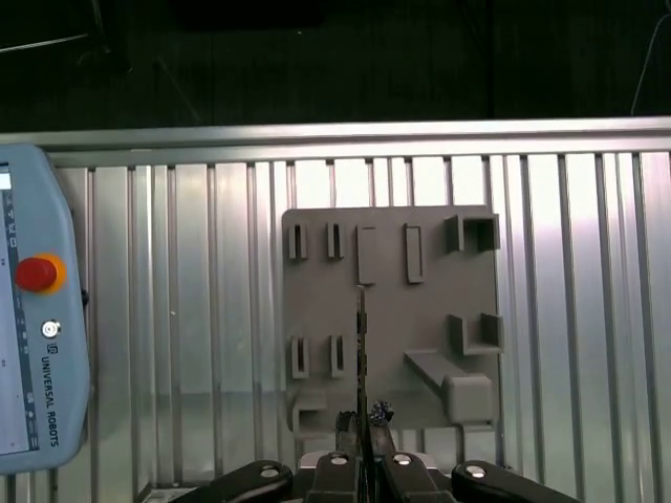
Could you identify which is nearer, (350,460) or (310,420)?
(350,460)

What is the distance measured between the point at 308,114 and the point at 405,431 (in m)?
1.039

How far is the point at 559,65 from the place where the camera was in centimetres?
129.3

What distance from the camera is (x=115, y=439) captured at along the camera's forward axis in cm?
39.8

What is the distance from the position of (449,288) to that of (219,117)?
1047 millimetres

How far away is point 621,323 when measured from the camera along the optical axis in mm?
416

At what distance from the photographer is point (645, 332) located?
1.366ft

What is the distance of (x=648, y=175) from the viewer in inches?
16.70

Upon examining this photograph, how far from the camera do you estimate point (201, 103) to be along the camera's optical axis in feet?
4.059

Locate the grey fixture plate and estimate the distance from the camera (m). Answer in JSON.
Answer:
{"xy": [431, 314], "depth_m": 0.405}

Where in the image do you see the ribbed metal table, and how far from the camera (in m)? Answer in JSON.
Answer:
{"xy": [587, 314], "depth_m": 0.415}

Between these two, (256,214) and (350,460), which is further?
(256,214)

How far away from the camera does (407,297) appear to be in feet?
1.332

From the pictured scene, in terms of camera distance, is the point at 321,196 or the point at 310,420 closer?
the point at 310,420

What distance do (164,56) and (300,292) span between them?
1159mm

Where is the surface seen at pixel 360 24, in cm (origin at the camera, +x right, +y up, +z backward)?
(7.5, 71.1, -126.6)

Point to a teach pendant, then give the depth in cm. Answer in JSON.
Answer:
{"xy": [31, 346], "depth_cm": 36.5}

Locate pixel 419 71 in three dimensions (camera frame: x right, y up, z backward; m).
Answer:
(0.258, 0.563, -1.262)

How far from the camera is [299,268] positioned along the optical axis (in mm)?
406

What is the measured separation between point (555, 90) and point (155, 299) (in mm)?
1356
